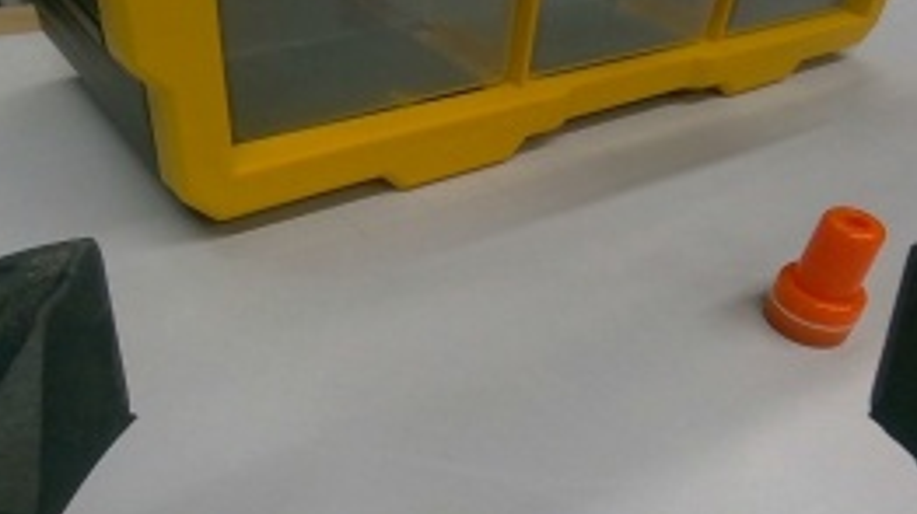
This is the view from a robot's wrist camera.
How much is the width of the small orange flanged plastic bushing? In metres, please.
About 0.022 m
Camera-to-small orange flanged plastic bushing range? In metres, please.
About 0.219 m
